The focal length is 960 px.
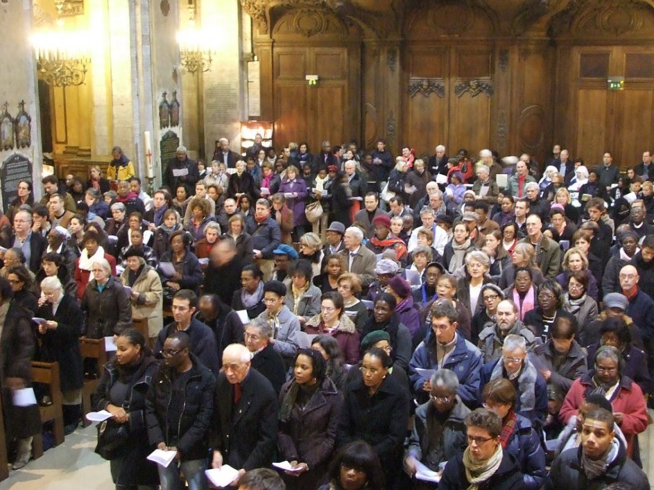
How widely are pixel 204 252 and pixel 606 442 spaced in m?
6.66

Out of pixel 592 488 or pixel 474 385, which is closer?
pixel 592 488

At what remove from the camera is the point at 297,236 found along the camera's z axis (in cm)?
1563

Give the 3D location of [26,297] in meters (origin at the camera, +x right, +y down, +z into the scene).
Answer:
(-2.65, 0.46, 8.50)

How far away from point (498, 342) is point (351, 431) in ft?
5.77

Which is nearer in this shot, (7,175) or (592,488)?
(592,488)

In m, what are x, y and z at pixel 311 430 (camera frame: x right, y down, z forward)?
(-0.11, 1.24, 6.41)

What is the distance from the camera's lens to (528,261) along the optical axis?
30.7ft

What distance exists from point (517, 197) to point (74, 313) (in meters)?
8.78

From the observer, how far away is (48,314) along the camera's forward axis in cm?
873

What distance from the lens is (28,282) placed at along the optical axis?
8.57 meters

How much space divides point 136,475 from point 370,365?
1.94 metres

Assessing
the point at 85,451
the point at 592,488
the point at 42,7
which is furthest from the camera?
the point at 42,7

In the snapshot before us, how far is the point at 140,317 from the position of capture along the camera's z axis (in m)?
9.76

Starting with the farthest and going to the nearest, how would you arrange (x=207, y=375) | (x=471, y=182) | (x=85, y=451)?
(x=471, y=182)
(x=85, y=451)
(x=207, y=375)

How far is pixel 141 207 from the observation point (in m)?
14.1

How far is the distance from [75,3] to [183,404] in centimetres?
1469

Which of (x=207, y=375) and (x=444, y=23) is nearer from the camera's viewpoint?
(x=207, y=375)

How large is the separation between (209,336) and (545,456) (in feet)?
9.78

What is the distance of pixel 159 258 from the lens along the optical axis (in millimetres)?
10834

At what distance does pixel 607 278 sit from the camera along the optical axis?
991 cm

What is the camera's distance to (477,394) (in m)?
6.95

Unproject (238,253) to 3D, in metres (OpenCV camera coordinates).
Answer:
(-0.96, 0.09, 10.46)
